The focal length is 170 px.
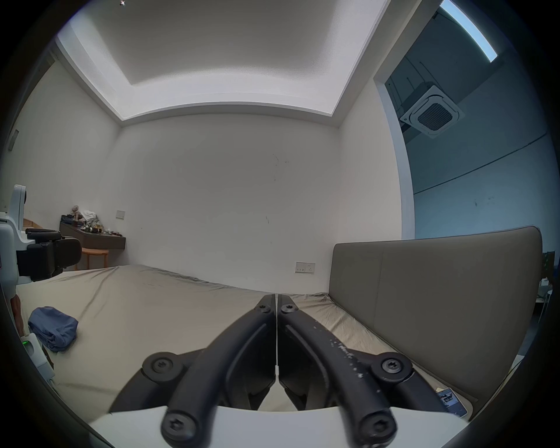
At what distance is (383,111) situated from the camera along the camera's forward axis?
0.82 m

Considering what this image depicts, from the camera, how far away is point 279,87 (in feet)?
4.83

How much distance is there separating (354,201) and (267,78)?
1.65 meters

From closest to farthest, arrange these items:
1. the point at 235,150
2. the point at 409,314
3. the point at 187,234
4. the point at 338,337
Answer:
the point at 409,314 < the point at 338,337 < the point at 187,234 < the point at 235,150

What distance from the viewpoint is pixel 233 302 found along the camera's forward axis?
102.8 cm

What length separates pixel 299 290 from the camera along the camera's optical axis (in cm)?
144.3

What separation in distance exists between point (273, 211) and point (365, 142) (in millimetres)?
1006

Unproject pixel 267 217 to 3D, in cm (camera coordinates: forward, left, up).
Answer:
(150.3, 11.6, 6.6)

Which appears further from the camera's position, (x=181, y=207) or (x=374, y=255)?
(x=181, y=207)

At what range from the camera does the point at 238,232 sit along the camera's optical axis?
57.70 inches

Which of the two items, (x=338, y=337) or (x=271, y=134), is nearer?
(x=338, y=337)

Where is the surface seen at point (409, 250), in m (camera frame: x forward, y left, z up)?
(0.558, -0.544, -0.110)

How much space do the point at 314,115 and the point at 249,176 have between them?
3.349ft

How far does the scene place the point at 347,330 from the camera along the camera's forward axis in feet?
2.40

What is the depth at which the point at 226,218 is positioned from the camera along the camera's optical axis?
57.97 inches

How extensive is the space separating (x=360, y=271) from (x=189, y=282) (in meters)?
1.34

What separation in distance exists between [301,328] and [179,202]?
5.695 feet

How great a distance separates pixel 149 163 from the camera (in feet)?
4.82

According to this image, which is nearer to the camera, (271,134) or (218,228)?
(218,228)

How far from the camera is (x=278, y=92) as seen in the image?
154.2 centimetres

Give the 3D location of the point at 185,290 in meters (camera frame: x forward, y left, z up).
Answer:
(1.034, 0.703, -0.492)

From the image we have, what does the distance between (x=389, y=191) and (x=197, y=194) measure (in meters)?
1.59

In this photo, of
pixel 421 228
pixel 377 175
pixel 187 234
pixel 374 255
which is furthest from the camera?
pixel 421 228
